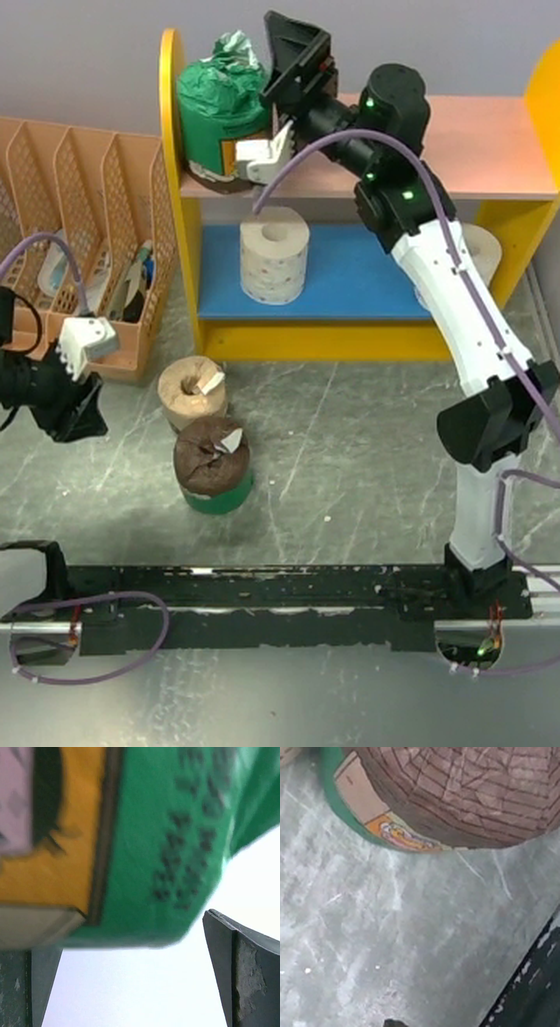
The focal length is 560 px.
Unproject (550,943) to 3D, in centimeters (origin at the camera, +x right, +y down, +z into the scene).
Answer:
(8.6, 3.8, 39.0)

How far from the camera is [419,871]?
361mm

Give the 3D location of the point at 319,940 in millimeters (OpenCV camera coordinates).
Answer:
(-62, 33, 340)

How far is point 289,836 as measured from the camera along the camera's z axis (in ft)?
1.10

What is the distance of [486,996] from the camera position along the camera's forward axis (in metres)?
0.38

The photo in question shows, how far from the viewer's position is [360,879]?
34.9 centimetres

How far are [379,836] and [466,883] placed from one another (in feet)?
0.26

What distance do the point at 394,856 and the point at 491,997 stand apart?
11.4 cm

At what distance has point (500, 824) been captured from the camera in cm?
24.5

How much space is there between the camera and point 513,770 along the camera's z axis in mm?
236

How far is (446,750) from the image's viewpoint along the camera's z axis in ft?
0.77

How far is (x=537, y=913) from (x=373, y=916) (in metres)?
0.11

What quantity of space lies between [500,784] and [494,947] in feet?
0.54

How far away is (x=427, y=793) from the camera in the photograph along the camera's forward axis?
0.771 ft

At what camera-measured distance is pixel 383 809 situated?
27.4 cm

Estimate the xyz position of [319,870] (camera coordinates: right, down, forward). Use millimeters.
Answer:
(-61, -10, 341)
